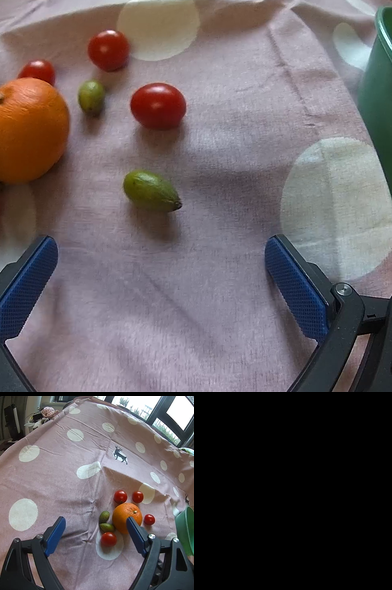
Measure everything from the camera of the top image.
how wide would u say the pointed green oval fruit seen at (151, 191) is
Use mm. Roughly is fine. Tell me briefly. Around 17 millimetres across.
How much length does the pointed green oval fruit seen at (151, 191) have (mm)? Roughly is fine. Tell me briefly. Around 29 millimetres, longest side.
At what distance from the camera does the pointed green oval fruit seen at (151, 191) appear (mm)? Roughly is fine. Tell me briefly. Estimated at 111 millimetres.
